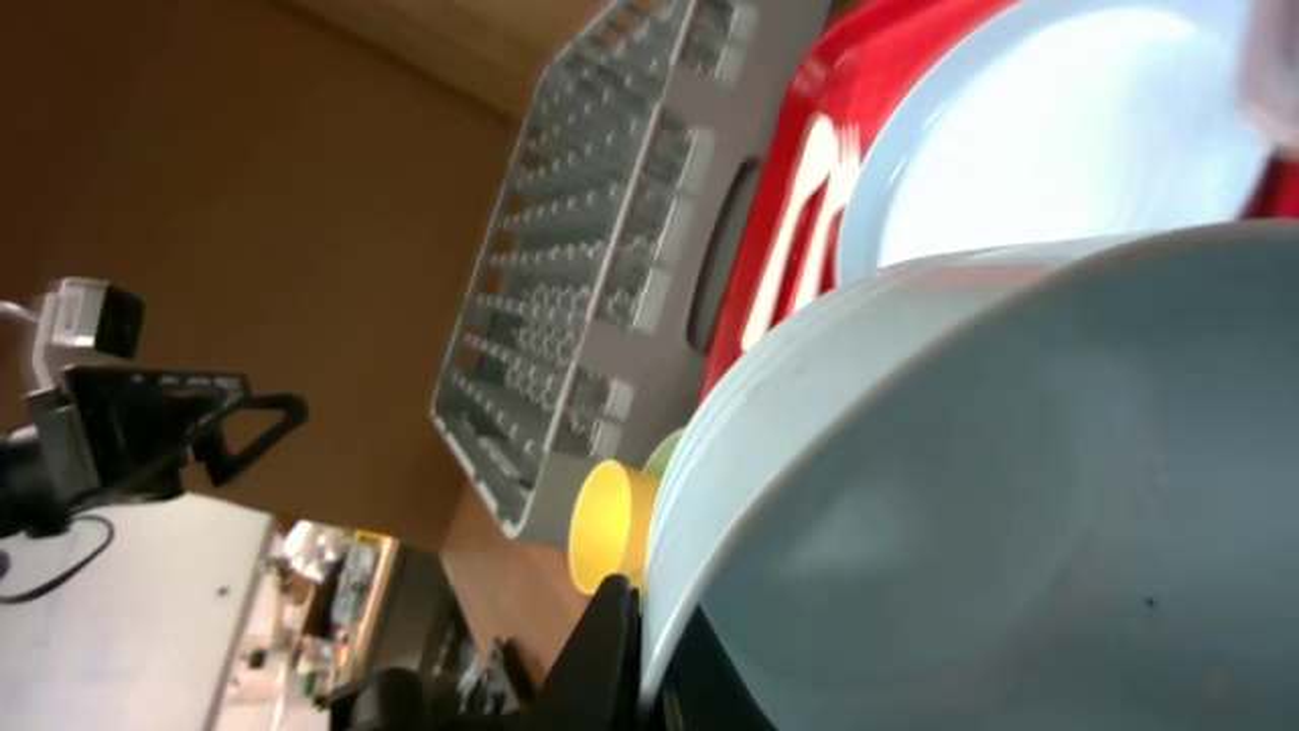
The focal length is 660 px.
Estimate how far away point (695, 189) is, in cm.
46.4
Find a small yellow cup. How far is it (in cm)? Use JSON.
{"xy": [620, 490], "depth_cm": 38.0}
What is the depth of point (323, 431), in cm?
95.9
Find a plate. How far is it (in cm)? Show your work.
Position in the image: (1066, 135)
Opposite edges: (870, 152), (1236, 92)
Size in the image = √((1236 - 870)² + (152 - 92)²) = 371 px
Actual size ≈ 15.8 cm
Distance = focal length × actual size / size in the image = 660 × 15.8 / 371 = 28.1 cm
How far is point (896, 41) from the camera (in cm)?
40.0
